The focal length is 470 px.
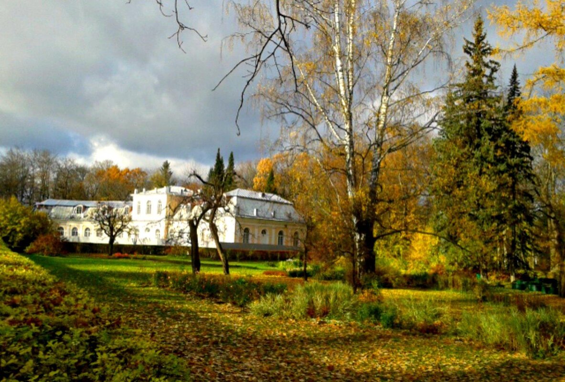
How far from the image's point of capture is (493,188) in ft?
72.1

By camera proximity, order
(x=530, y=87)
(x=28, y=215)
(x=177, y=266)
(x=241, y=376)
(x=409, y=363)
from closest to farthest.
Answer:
(x=241, y=376)
(x=409, y=363)
(x=530, y=87)
(x=177, y=266)
(x=28, y=215)

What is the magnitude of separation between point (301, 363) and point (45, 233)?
110ft

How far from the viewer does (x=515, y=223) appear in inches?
942

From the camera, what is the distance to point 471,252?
18594 mm

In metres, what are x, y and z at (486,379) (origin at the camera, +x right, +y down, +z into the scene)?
(2.59, 2.39, 5.97)

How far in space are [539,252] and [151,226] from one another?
3818 centimetres

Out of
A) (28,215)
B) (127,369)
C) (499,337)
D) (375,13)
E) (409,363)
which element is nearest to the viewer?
(127,369)

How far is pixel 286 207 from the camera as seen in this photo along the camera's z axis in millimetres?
51594

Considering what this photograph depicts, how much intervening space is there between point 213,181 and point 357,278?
9.58m

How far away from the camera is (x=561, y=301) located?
16562 mm

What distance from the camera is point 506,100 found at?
82.5ft

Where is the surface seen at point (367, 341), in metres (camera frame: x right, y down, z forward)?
(1.42, 2.50, 7.82)

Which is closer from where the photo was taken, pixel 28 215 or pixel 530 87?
pixel 530 87

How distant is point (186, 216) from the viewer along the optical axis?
146 feet

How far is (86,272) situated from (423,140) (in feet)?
47.2

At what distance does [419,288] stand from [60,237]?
2935cm

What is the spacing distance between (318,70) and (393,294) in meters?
7.66

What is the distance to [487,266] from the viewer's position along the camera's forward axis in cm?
2036

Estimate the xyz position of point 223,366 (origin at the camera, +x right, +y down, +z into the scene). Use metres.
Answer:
(-0.73, 2.17, 5.84)

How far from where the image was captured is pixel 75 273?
1827 cm

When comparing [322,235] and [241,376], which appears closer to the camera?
[241,376]

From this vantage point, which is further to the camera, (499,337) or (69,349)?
(499,337)
